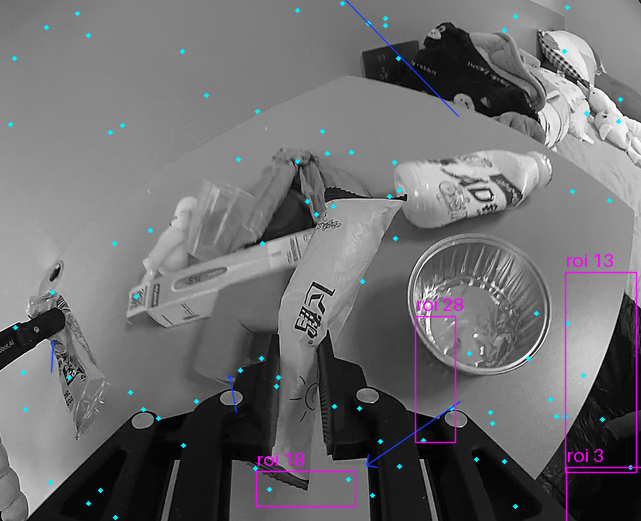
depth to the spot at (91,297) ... 23.0 cm
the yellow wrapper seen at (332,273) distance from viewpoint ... 12.0 cm
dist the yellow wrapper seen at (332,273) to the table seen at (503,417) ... 12.7 cm
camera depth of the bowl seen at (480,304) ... 16.2 cm
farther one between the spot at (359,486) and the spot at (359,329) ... the spot at (359,329)
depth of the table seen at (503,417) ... 11.9 cm
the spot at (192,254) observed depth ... 20.3 cm
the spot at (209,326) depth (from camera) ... 15.7 cm
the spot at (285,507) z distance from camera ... 11.2 cm
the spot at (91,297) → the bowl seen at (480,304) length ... 34.8 cm
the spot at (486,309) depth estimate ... 15.9 cm
